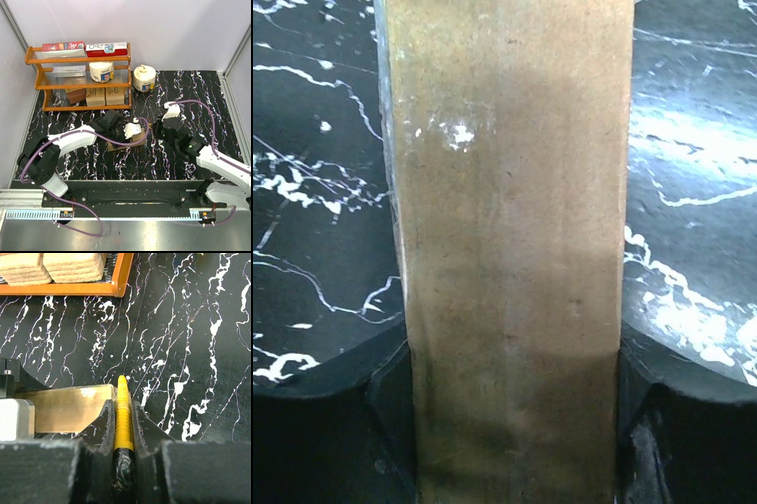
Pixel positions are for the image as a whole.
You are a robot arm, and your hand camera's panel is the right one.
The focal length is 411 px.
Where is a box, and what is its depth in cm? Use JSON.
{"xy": [510, 231], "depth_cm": 8.9}
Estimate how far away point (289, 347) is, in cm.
21.7
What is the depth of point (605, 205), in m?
0.087
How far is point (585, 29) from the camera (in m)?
0.080
